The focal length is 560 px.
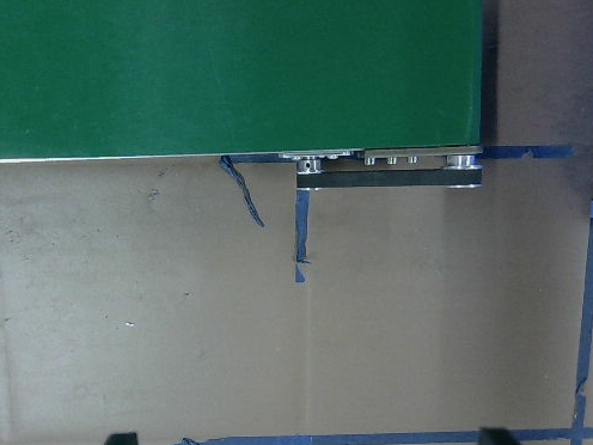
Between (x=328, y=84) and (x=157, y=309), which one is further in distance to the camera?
(x=157, y=309)

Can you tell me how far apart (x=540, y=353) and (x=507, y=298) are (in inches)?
2.25

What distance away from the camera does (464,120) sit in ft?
1.226

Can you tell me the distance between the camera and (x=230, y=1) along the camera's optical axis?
0.355 m

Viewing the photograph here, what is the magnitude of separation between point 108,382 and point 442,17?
0.372 meters

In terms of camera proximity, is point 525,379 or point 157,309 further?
point 525,379

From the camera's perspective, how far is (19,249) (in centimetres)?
43.0

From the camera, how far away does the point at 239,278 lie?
0.447 meters

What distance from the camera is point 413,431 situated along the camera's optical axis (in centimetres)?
47.4

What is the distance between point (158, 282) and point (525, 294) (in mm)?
300

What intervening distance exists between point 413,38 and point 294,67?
0.078 meters

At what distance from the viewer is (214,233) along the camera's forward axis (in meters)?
0.441

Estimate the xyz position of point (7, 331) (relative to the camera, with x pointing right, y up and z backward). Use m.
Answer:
(-0.235, -0.089, -0.437)

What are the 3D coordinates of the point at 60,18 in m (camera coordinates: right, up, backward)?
(-0.149, 0.129, -0.349)

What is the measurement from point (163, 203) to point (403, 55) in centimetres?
20.8

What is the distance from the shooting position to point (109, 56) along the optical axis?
1.158 ft

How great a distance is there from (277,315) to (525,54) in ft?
0.919

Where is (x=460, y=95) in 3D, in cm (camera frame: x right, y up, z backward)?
(10.7, 8.3, -37.2)

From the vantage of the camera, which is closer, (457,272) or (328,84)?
(328,84)

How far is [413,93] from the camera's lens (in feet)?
1.213

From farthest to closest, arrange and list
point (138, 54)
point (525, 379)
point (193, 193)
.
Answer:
point (525, 379) → point (193, 193) → point (138, 54)

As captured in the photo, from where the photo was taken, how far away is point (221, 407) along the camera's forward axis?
0.459m

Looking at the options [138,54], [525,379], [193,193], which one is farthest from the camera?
[525,379]
